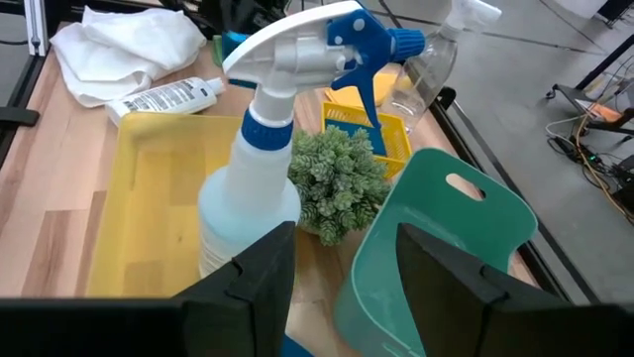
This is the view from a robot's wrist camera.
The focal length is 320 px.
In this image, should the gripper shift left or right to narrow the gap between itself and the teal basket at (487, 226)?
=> right
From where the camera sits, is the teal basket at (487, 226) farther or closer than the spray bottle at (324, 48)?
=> farther
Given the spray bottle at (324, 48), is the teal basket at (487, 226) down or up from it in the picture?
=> down
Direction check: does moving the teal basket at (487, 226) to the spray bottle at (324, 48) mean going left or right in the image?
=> left
